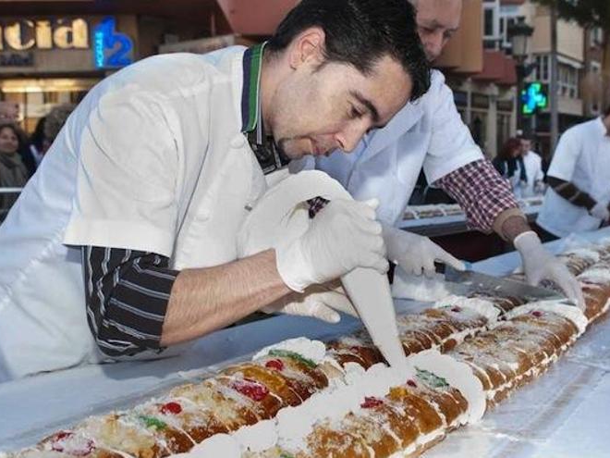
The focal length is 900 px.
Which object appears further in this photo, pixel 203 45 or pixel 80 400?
pixel 203 45

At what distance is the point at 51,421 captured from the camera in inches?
59.7

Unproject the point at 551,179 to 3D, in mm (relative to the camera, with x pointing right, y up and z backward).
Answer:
(1559, 310, -5671)

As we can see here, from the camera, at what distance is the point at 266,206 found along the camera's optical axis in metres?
1.80

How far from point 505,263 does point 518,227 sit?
0.60 meters

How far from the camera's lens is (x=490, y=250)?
644cm

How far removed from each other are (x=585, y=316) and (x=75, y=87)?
1689 centimetres

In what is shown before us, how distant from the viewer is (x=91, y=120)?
1531mm

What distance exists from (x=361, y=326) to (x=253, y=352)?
251 millimetres

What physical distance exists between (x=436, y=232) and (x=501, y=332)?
336cm

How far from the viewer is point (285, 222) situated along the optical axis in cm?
181

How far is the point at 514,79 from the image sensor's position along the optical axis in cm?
2569

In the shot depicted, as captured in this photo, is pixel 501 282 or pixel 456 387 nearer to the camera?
pixel 456 387

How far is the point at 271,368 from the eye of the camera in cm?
153

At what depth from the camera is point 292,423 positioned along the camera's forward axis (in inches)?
53.3

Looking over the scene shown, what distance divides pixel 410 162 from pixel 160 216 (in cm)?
180

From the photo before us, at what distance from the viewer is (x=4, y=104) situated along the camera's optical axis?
634cm

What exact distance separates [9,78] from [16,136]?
1289 centimetres

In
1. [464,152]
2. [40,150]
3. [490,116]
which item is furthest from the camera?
[490,116]

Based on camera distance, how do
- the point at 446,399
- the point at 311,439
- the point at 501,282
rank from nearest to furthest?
1. the point at 311,439
2. the point at 446,399
3. the point at 501,282

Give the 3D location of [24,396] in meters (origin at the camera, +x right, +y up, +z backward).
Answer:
(-0.52, -0.31, -1.67)

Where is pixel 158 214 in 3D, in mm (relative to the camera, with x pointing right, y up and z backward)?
(-239, 24, -1474)

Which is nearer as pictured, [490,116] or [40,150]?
[40,150]
